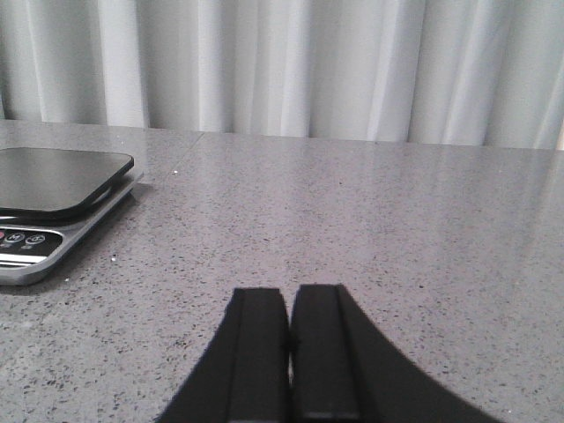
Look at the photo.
[request] Depth of point column 15, row 63 minus depth of point column 149, row 393?
[reply] 49.2 cm.
[request] How far is point column 335, row 134 from where the picture was taken?
[reply] 72.1 cm.
[request] Order point column 546, row 330 and point column 109, row 79 by distance to the camera: which is closest?
[reply] Point column 546, row 330.
[request] If I'm looking through this camera, how far away is point column 241, row 355?
[reply] 8.0 cm.
[request] I need to know if point column 492, row 368 is closer than 10 cm to the camera.
[reply] No.
